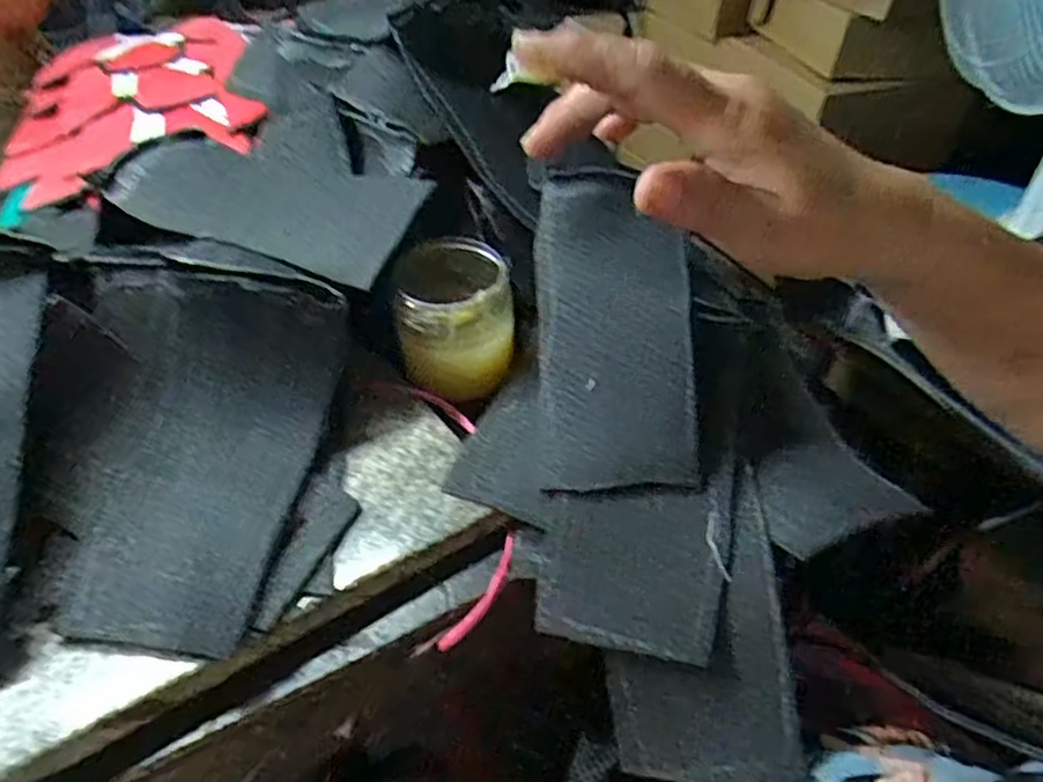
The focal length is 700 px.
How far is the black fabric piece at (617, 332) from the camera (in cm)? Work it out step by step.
Edges: (609, 170), (621, 488)
True size ≈ 18.5 cm
Size in the image = sqrt((621 - 609)^2 + (488 - 170)^2) = 318 px
Distance from the camera = focal length * true size / size in the image = 700 * 18.5 / 318 = 40.7 cm
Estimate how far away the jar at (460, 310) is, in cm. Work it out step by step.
Edges: (454, 236), (454, 403)
True size ≈ 10.6 cm
Size in the image = 403 - 236 = 167 px
Distance from the camera = focal length * true size / size in the image = 700 * 10.6 / 167 = 44.4 cm
